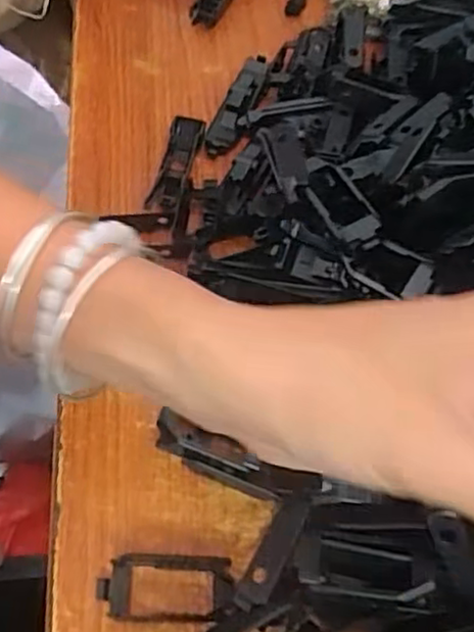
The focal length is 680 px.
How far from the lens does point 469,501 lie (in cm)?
16.0

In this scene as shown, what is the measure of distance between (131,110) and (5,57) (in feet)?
0.324

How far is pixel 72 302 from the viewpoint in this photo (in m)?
0.214

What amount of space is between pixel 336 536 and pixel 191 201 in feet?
0.602

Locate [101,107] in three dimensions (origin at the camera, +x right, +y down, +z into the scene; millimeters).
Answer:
(-82, -126, 396)

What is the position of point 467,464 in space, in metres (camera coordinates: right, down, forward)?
(0.050, 0.032, 0.157)

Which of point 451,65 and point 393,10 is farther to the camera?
point 393,10

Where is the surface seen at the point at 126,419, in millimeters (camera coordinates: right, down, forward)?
(-50, 44, 304)

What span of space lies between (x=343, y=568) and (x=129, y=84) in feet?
0.974

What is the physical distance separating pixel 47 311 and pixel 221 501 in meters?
0.122

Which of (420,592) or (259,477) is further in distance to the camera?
(259,477)

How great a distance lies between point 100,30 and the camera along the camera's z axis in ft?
1.427

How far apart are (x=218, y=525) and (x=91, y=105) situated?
251 mm

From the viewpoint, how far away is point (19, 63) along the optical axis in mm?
422

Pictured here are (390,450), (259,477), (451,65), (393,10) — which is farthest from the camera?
(393,10)

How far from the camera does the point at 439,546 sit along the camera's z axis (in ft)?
0.822

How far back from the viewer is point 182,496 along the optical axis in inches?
11.47

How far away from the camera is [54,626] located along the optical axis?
0.262 metres

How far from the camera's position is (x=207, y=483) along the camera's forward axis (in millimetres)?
295

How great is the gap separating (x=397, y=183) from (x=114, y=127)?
0.175 m

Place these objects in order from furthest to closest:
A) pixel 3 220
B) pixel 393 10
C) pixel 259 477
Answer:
1. pixel 393 10
2. pixel 259 477
3. pixel 3 220

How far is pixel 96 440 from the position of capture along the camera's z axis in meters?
0.297
